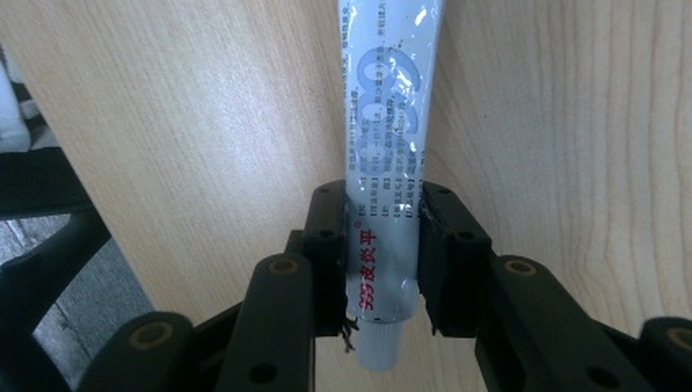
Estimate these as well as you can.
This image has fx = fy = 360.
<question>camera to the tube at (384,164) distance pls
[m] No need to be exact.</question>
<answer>0.08</answer>
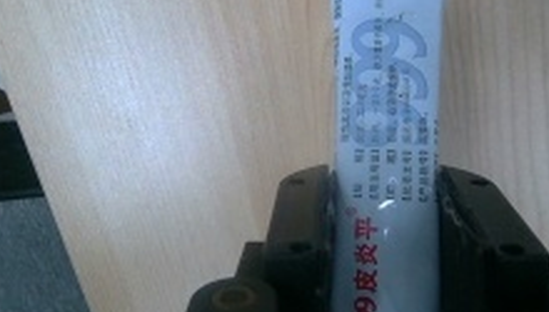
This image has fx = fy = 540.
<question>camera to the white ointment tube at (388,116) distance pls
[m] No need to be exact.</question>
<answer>0.10</answer>
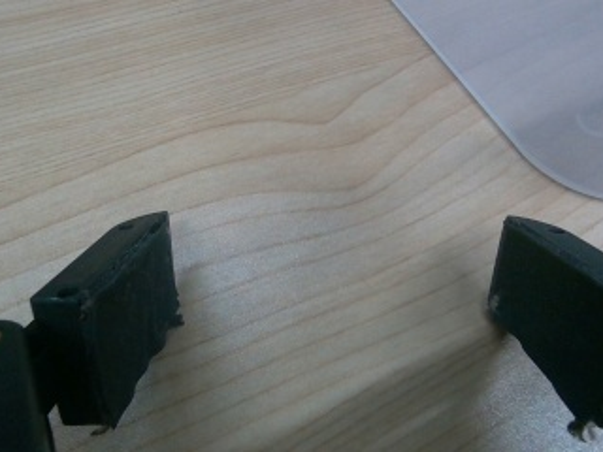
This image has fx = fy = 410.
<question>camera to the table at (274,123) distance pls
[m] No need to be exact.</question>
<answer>0.16</answer>
